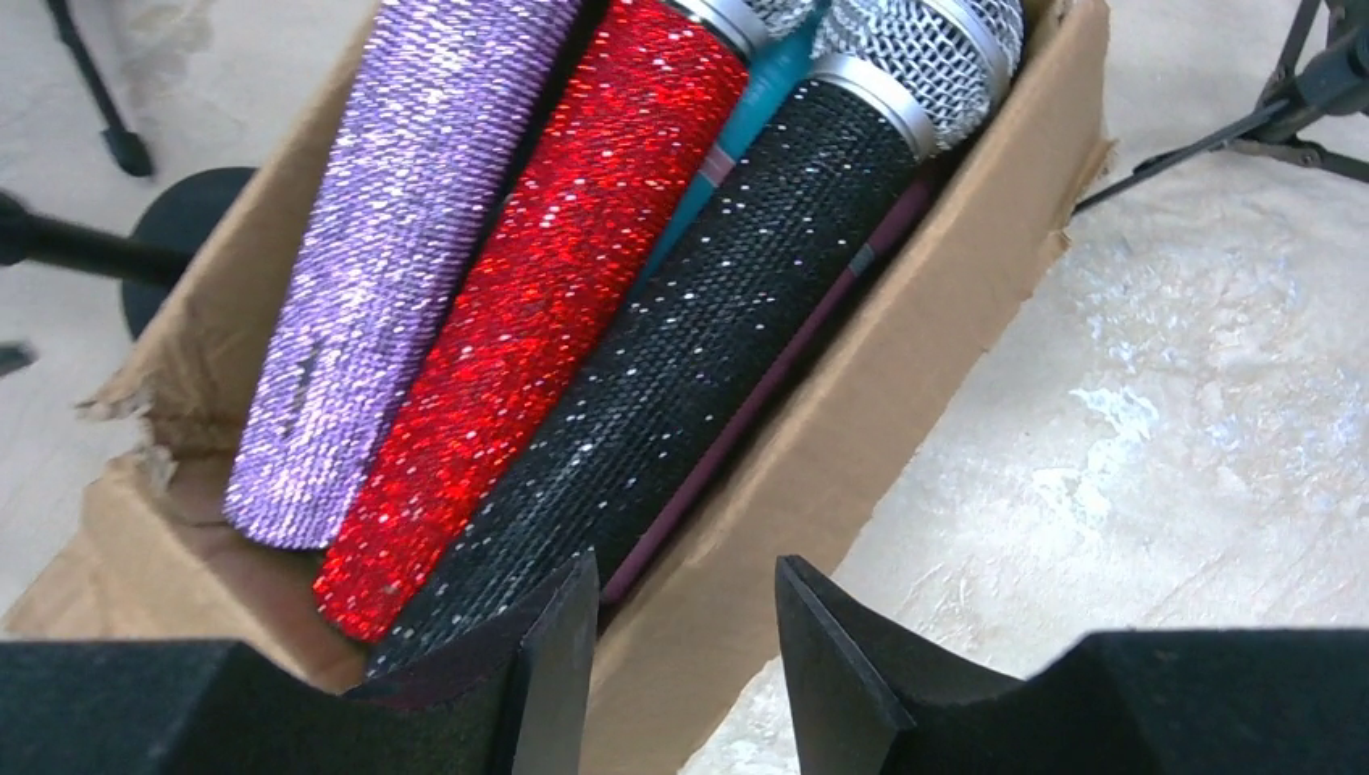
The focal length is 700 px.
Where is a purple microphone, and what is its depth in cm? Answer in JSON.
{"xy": [459, 63], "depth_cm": 16.4}
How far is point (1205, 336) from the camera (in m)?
0.270
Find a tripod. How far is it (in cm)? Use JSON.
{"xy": [1324, 92], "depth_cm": 21.9}
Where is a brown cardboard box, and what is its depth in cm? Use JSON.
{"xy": [159, 573], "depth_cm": 18.2}
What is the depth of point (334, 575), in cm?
18.4
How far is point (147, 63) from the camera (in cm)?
34.6
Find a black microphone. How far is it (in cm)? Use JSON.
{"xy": [904, 87], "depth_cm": 16.1}
